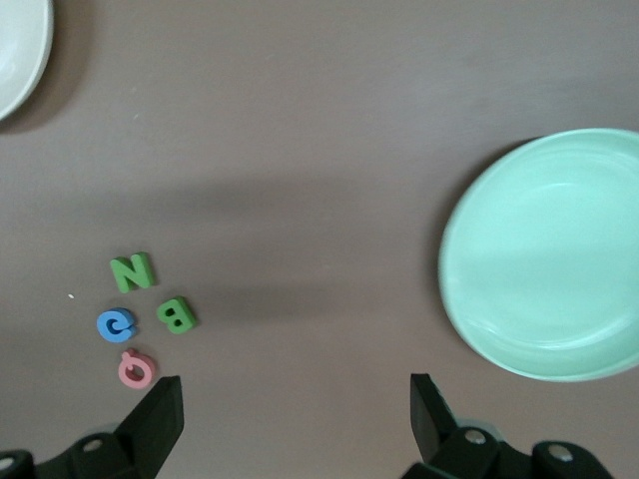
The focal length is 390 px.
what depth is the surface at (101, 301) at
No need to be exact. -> The surface at (101, 301) sits 35 cm from the camera.
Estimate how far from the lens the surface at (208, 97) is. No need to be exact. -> The estimated depth of the surface at (208, 97) from the camera is 30 cm.
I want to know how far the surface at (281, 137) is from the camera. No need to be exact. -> The surface at (281, 137) sits 31 cm from the camera.
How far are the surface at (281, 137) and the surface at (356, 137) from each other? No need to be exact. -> The segment joining the surface at (281, 137) and the surface at (356, 137) has a length of 6 cm.
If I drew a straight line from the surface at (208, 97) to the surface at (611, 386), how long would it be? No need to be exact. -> Taking depth into account, the surface at (208, 97) and the surface at (611, 386) are 42 cm apart.
